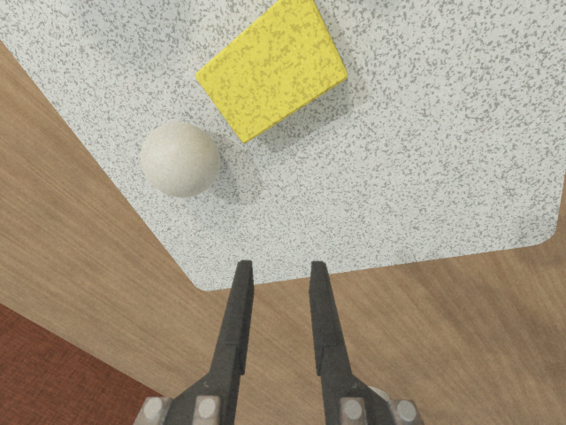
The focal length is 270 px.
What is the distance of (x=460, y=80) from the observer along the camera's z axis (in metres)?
0.199

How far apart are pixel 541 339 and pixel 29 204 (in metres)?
0.698

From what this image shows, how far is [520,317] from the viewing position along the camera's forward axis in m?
0.325

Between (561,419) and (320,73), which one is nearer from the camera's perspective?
(320,73)

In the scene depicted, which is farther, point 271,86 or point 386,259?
point 386,259

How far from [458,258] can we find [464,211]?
0.211 ft

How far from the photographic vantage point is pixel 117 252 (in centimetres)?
38.8

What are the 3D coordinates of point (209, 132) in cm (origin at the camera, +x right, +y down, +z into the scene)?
(-7.1, -7.7, 25.6)

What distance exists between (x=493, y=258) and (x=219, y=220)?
1.001ft

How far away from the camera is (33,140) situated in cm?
29.8

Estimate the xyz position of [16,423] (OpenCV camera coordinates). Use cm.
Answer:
(-82.5, 65.2, 82.1)

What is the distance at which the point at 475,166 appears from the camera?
0.762ft

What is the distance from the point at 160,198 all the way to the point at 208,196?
6.2cm

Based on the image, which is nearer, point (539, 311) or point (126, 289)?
point (539, 311)

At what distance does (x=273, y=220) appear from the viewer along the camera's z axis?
11.98 inches

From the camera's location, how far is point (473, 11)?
0.577 feet

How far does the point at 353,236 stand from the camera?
29.8cm
